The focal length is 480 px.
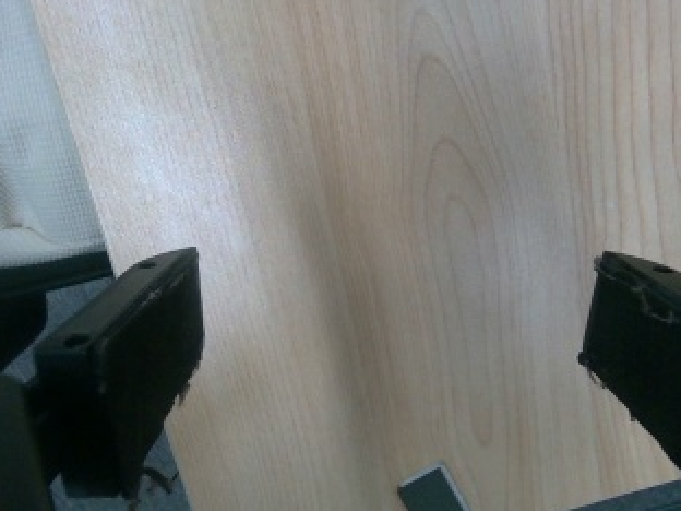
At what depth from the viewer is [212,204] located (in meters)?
0.17

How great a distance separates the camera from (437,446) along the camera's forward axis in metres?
0.20

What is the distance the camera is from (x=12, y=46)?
0.634ft

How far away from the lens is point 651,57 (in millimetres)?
174

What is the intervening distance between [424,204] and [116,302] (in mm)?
124

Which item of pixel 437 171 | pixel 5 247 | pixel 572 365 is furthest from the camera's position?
pixel 5 247

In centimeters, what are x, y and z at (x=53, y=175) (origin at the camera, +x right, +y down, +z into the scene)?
(-12.4, -3.4, 20.5)

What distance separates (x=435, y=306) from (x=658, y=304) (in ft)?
0.36

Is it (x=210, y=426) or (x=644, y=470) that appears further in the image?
(x=644, y=470)

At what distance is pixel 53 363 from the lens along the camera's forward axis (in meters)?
0.06

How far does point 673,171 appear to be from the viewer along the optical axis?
183 mm

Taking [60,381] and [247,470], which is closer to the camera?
[60,381]

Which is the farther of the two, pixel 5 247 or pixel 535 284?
pixel 5 247

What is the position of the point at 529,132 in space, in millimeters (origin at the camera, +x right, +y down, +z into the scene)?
(70, -46, 174)

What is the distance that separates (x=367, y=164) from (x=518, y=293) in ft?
0.26

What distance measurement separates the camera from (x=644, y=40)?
172 millimetres

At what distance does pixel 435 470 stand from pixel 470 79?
15.5 centimetres

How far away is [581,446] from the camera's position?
20.2cm

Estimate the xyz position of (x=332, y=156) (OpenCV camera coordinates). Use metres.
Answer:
(-0.003, -0.035, 0.169)

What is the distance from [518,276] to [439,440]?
0.07m

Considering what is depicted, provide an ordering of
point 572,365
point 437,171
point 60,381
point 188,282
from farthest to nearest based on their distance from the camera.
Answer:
point 572,365
point 437,171
point 188,282
point 60,381

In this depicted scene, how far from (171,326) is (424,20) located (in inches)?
5.38

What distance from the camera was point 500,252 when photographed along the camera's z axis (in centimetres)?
18.2
